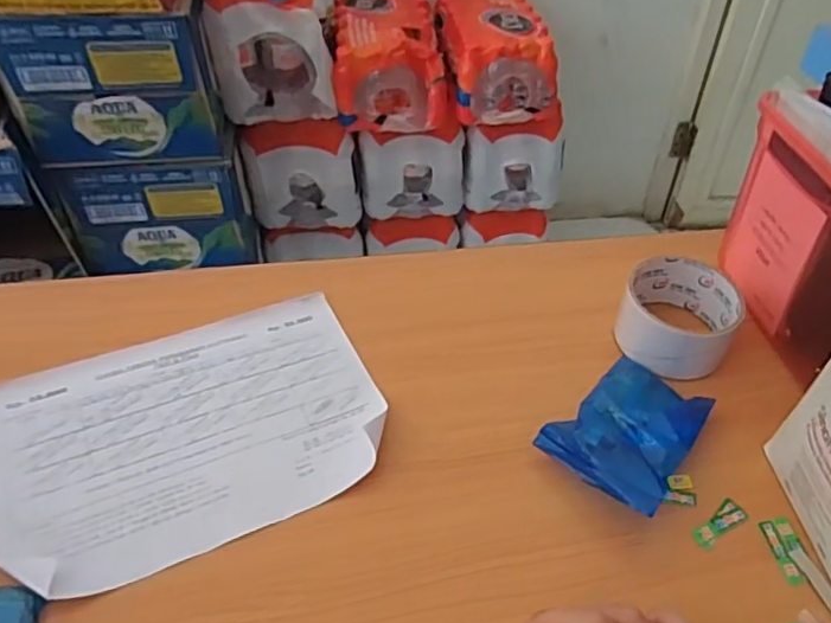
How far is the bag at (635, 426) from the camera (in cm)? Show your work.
Edges: (541, 427), (669, 494)
Physical span: about 8.9 cm
Span in pixels = sqrt((669 - 541)^2 + (494 - 427)^2) = 144 px
Focal length: about 670 px
Distance = focal length * physical span / span in pixels = 670 * 8.9 / 144 = 41.4 cm
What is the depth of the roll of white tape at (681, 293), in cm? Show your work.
Edges: (624, 291), (730, 345)
Physical span: about 8.4 cm
Span in pixels = sqrt((730 - 624)^2 + (345 - 291)^2) = 119 px
Distance = focal length * physical span / span in pixels = 670 * 8.4 / 119 = 47.3 cm
